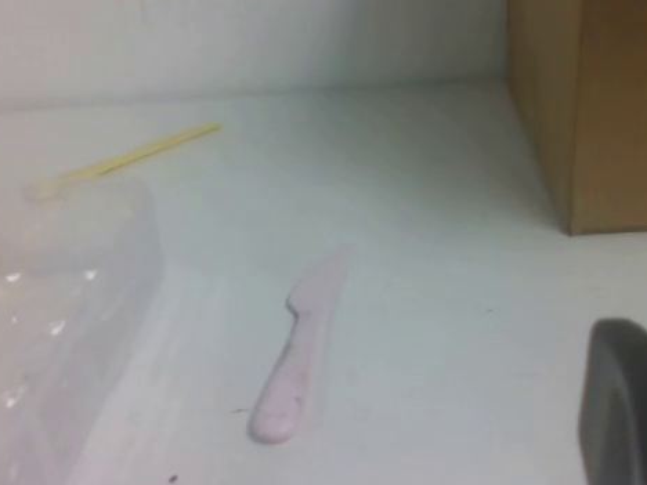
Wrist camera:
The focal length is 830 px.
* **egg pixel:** Egg not found.
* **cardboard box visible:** Yes.
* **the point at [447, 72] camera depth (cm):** 72.3
